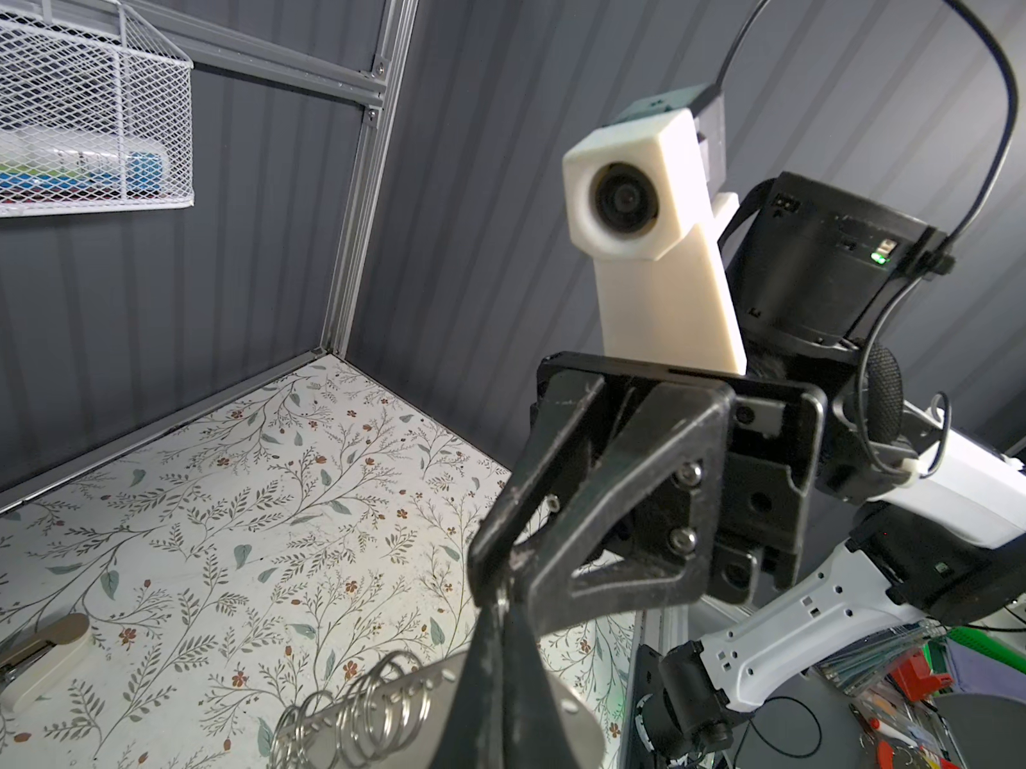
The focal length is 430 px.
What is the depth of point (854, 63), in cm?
48.5
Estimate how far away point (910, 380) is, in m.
0.574
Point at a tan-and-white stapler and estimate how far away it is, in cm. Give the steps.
Location: (27, 666)
Edges: (27, 639), (60, 679)
Span in the image = √((60 - 27)² + (679 - 639)²) = 52 px
Actual span ≈ 4.3 cm
Depth = focal length · actual span / span in the image = 430 · 4.3 / 52 = 35.6 cm
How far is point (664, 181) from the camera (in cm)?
11.5
